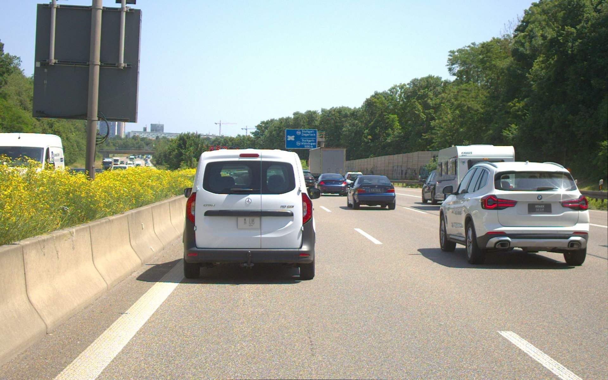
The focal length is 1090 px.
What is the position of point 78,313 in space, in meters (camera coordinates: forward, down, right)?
(10.85, 1.27, -2.23)

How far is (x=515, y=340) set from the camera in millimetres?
9805

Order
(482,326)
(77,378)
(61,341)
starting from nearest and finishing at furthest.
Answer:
(77,378), (61,341), (482,326)

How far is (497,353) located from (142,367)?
2.97 meters

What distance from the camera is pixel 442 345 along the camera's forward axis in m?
9.49

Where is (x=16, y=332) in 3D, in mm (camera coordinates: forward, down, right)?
(8685, 1161, -2280)

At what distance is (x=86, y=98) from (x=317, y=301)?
808cm

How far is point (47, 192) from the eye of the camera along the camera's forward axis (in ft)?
39.5

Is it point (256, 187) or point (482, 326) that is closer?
point (482, 326)

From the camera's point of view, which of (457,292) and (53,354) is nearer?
(53,354)

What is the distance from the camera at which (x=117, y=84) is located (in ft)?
62.9

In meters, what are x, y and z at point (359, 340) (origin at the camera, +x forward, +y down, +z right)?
(9.71, 1.37, 0.52)

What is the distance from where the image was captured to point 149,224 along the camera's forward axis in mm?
18159

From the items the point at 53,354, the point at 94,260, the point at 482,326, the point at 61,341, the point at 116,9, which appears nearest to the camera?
the point at 53,354

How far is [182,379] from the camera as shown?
7.95 meters

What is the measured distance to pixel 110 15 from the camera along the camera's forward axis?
1890 centimetres

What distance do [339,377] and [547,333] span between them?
300 centimetres

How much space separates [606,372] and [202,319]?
4322 mm

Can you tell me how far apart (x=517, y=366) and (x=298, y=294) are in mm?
5263

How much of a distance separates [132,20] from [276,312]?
881cm

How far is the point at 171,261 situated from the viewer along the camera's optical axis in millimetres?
17811

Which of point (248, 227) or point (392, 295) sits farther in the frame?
point (248, 227)

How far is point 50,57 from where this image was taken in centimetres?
1900
